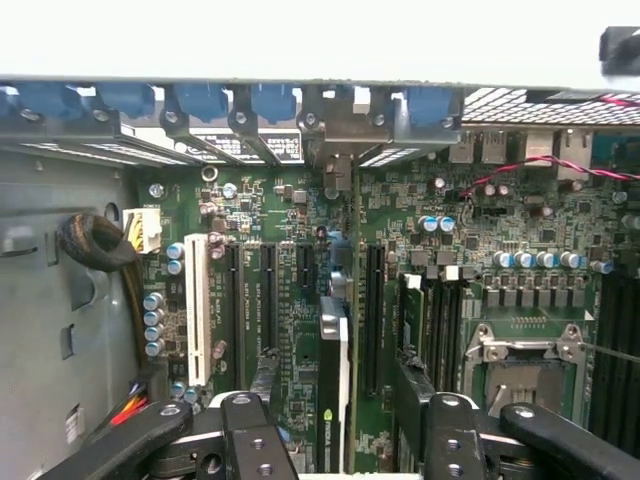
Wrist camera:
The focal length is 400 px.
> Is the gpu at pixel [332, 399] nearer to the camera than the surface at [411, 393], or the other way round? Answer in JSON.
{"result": "surface at [411, 393]"}
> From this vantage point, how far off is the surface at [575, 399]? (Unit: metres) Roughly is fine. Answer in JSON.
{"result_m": 0.25}
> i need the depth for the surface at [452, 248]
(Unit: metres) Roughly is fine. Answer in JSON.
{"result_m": 0.23}
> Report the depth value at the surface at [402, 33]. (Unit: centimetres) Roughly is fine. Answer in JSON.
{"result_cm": 8}
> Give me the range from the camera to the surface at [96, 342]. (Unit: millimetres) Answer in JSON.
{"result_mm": 196}
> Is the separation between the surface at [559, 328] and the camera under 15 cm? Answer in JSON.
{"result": false}
